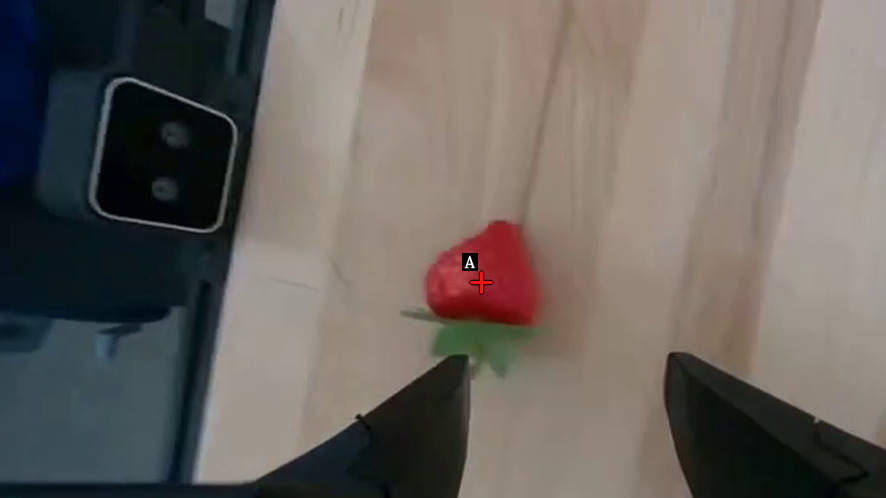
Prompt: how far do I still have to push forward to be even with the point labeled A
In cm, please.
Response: 4.3 cm

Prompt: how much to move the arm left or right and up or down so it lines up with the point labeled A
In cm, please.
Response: 2.1 cm to the left; 0.5 cm up

